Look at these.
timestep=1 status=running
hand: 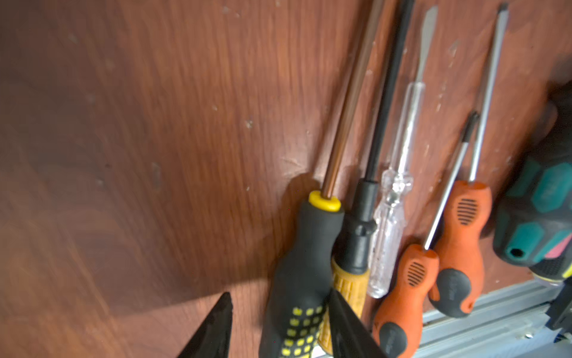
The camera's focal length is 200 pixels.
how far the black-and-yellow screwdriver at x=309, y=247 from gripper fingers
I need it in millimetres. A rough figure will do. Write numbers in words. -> twenty-eight millimetres
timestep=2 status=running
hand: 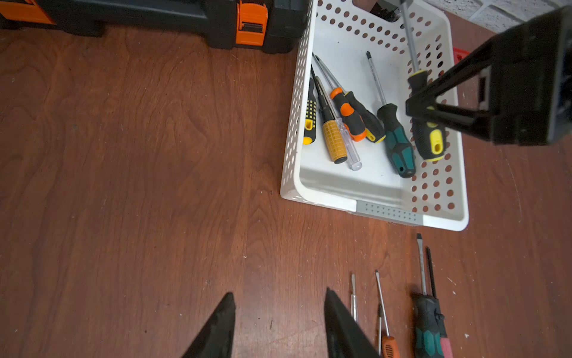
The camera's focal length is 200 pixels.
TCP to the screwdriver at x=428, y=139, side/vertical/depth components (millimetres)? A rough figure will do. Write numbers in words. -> one hundred seventy-four millimetres right, twenty-five millimetres up, one hundred sixty-six millimetres forward
